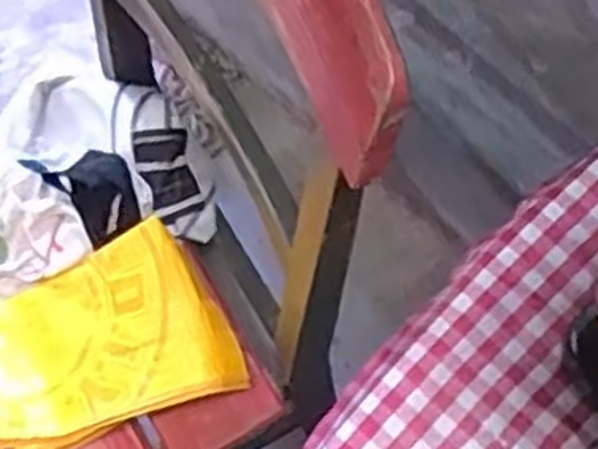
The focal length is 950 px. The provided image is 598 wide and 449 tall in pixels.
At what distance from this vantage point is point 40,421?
87.1 cm

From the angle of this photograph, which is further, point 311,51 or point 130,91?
point 130,91

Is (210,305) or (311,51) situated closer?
(311,51)

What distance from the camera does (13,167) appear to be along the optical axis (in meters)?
0.963

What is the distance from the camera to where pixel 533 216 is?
640 millimetres

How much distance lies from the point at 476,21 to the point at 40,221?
0.443 metres

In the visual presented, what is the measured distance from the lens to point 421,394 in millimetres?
602

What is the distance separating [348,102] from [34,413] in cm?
49.8

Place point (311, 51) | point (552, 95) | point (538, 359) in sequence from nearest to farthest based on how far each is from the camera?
point (311, 51), point (538, 359), point (552, 95)

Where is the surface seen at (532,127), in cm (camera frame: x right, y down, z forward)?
(21.5, -9.0, 86.7)

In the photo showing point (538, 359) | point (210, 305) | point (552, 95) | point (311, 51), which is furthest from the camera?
point (210, 305)

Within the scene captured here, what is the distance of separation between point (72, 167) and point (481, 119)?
390 millimetres

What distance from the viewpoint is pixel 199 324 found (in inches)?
33.84

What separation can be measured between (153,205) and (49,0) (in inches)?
29.10

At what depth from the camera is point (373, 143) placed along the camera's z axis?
507 millimetres

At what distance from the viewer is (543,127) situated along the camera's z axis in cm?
85.0

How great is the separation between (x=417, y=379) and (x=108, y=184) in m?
0.425

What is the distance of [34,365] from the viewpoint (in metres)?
0.898

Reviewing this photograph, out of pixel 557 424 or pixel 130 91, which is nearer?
pixel 557 424

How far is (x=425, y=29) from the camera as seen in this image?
0.880 metres

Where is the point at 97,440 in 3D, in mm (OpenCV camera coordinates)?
(-180, 195, 875)

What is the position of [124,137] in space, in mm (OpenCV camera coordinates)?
(-162, -81, 939)

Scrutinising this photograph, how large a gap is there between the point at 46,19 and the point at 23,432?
0.877 m
